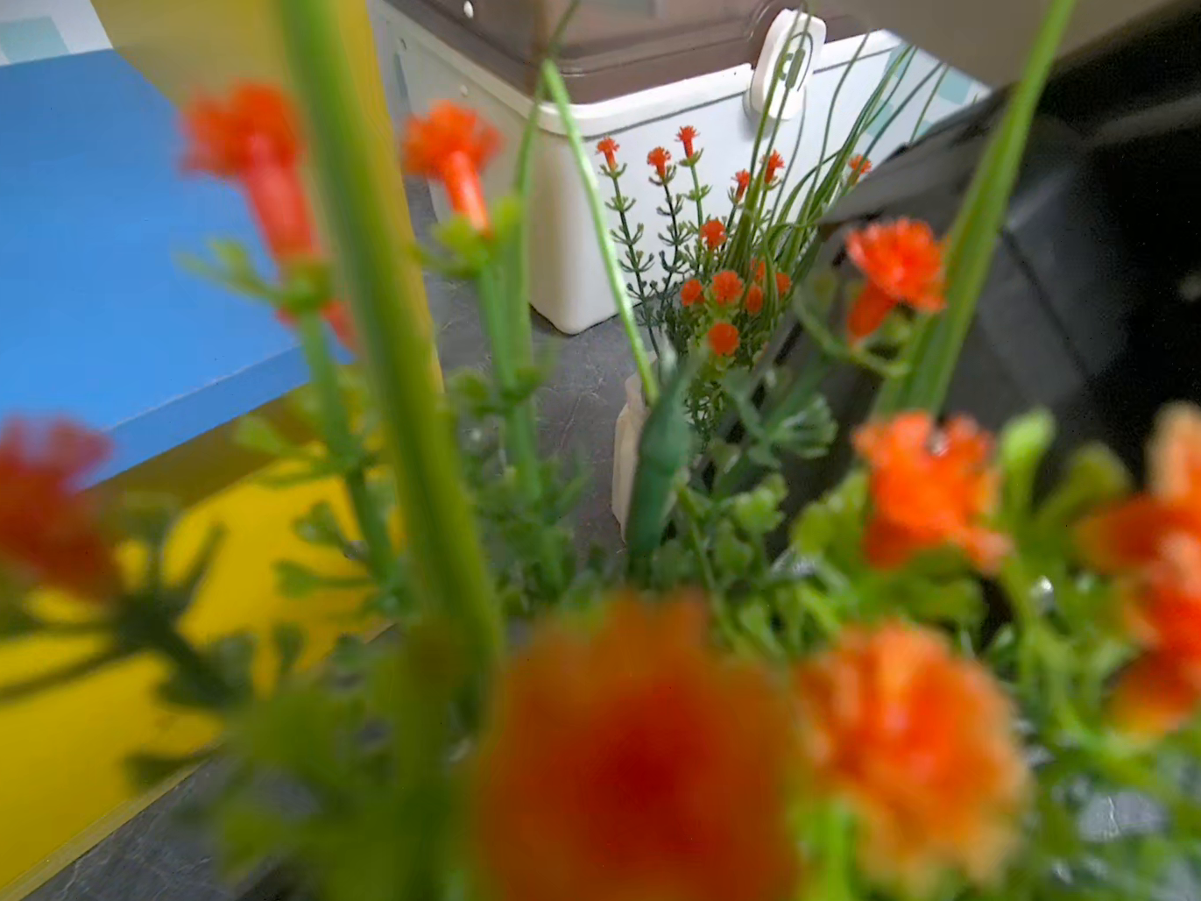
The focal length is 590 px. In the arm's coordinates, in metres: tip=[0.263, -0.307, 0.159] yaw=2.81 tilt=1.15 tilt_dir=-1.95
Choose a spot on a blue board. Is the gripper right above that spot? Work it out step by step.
Blue board: pixel (6, 209)
Going straight down, the gripper lands at: (647, 854)
Gap right in the image ≈ -0.192 m
Gap up in the image ≈ 0.151 m
Image right, in the arm's axes = (cos(yaw), sin(yaw)) = (cos(2.81), sin(2.81)) = (-0.946, 0.326)
Image up, in the arm's axes = (-sin(yaw), cos(yaw)) = (-0.326, -0.946)
Move = gap right · image right + gap up · image up = -0.192 · (-0.946, 0.326) + 0.151 · (-0.326, -0.946) = (0.132, -0.205) m
Goal = tip + move = (0.263, -0.307) + (0.132, -0.205) = (0.395, -0.512) m
Distance to move = √(0.132² + (-0.205)²) = 0.244 m
Lined up (within 0.02 m)? 0.244 ≥ 0.02, so no
